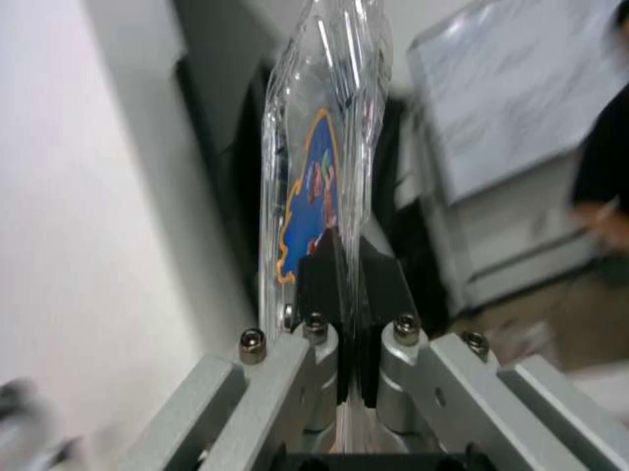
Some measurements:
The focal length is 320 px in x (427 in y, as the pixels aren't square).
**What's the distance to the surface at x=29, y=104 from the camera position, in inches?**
approx. 26.9 inches

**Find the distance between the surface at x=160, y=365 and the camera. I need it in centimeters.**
approx. 72.0 centimeters

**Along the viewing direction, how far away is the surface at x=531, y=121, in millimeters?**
approx. 2300 millimeters

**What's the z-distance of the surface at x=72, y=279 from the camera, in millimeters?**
approx. 721 millimeters

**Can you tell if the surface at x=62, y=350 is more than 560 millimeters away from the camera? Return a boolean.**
true

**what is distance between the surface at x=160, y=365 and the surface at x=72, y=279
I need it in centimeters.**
approx. 25.1 centimeters

